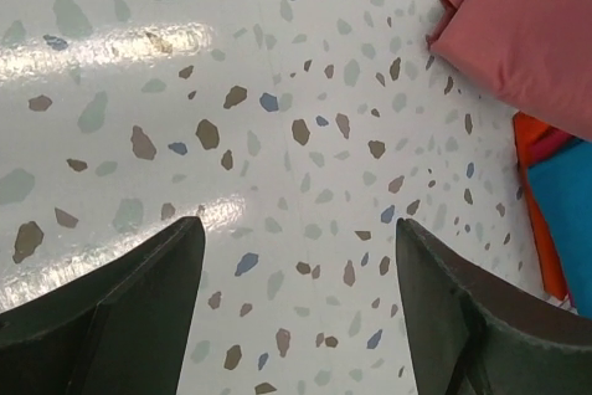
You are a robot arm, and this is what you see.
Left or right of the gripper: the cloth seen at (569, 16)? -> Right.
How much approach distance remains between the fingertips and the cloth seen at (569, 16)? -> 297 mm.
